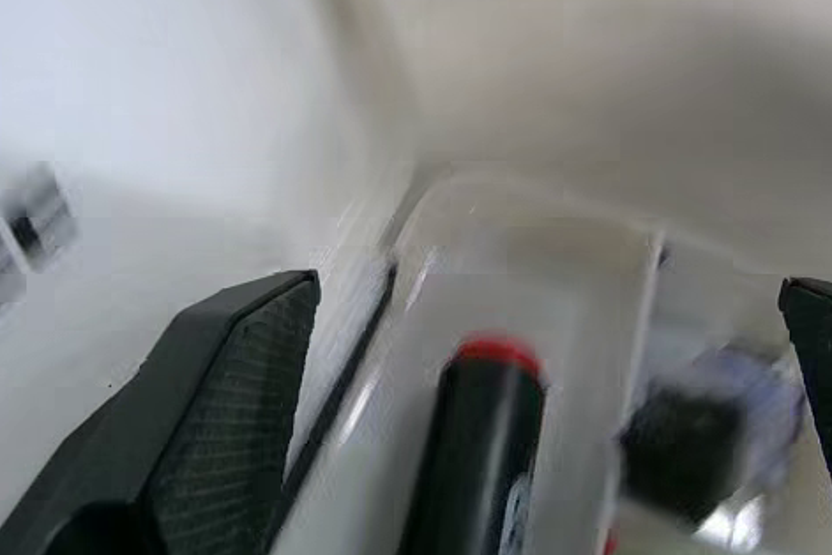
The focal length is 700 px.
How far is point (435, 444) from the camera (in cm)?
12.0
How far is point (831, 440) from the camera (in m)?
0.09
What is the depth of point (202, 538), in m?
0.06
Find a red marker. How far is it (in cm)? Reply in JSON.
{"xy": [463, 513], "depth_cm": 11.2}
